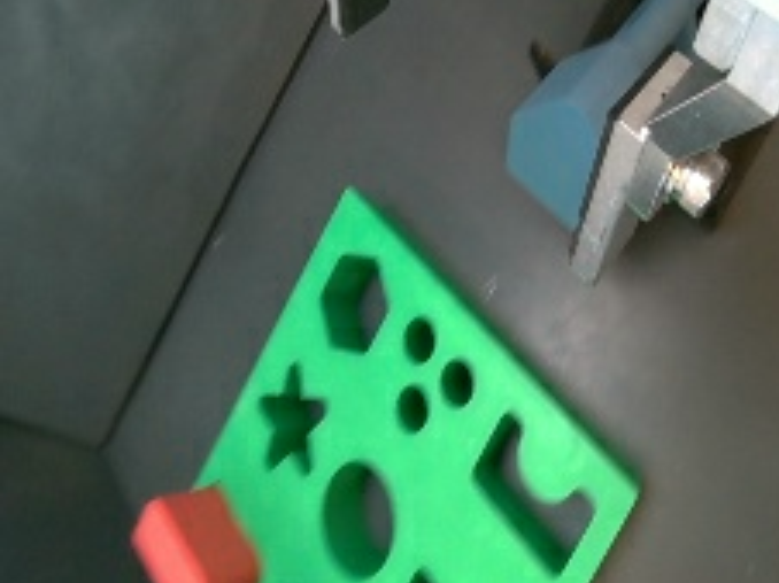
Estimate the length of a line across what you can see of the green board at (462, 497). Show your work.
Physical size ≈ 24.6 cm
Edge pixels: (245, 386), (598, 567)
Size in pixels = √((598 − 245)² + (567 − 386)²) = 397 px
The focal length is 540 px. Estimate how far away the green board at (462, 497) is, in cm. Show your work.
Depth = focal length × physical size / size in pixels = 540 × 24.6 / 397 = 33.5 cm
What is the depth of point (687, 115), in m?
0.098
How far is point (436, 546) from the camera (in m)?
0.314
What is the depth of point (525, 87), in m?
0.388
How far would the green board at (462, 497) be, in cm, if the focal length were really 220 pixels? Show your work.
Depth = focal length × physical size / size in pixels = 220 × 24.6 / 397 = 13.6 cm
